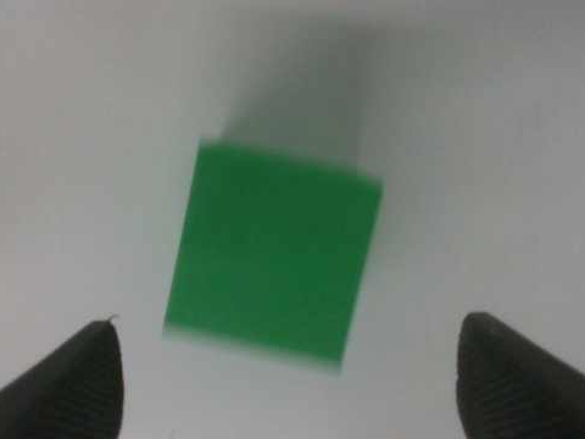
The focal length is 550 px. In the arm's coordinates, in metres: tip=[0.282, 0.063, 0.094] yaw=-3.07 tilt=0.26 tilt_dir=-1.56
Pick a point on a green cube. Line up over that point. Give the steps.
Green cube: at (282, 214)
Where the gripper would land: (286, 313)
Gap right in the image ~ 0.000 m
Gap up in the image ~ 0.027 m
Image right, in the arm's axes = (cos(yaw), sin(yaw)) = (cos(-3.07), sin(-3.07)) = (-0.997, -0.072)
Image up, in the arm's axes = (-sin(yaw), cos(yaw)) = (0.072, -0.997)
Move = gap right * image right + gap up * image up = 0.000 * (-0.997, -0.072) + 0.027 * (0.072, -0.997) = (0.002, -0.027) m
New position = tip + move = (0.282, 0.063) + (0.002, -0.027) = (0.284, 0.036) m
Length of the move = sqrt(0.002**2 + (-0.027)**2) = 0.027 m
Lined up before moving (within 0.02 m)? 0.027 >= 0.02, so no
